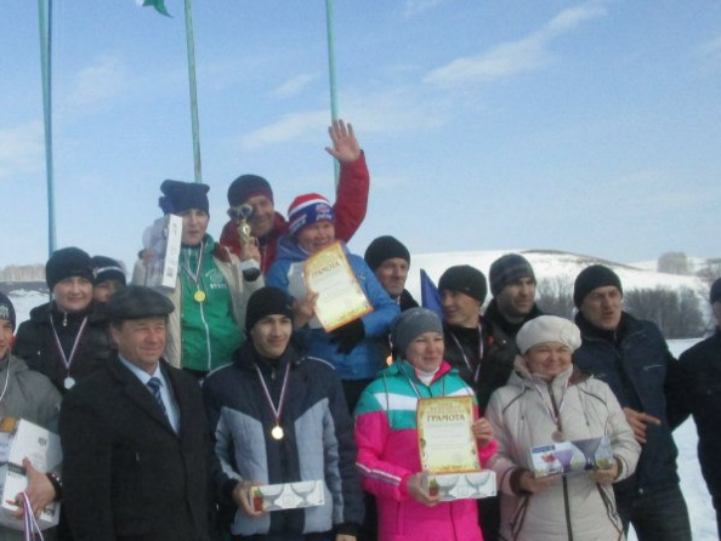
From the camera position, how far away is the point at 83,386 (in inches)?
151

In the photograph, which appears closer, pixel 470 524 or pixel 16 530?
pixel 16 530

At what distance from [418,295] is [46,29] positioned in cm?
485

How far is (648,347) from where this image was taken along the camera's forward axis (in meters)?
5.51

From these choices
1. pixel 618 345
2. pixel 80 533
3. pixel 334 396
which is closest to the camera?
pixel 80 533

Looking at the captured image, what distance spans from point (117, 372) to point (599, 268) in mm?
2829

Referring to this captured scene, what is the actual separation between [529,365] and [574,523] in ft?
2.54

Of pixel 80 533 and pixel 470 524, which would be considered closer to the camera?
pixel 80 533

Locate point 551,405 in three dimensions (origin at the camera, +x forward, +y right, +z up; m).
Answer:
(4.90, 0.90, -0.66)

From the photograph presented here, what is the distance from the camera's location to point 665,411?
5503 mm

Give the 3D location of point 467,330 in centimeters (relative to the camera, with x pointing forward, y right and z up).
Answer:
(525, 54, -32)

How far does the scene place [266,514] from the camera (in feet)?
13.7

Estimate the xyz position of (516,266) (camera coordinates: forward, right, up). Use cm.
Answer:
(540, 81, 1)

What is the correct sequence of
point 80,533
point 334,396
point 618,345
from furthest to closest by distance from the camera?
point 618,345, point 334,396, point 80,533

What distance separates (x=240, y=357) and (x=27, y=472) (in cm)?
112

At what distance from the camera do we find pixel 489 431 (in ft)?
15.5

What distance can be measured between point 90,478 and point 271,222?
2176 mm

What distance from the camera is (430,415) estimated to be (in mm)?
4545

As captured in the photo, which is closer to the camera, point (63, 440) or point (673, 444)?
point (63, 440)

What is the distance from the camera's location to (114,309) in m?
3.99

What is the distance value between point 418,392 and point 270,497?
0.95 metres

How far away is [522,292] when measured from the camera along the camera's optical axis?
17.5ft

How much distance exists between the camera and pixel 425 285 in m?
5.68
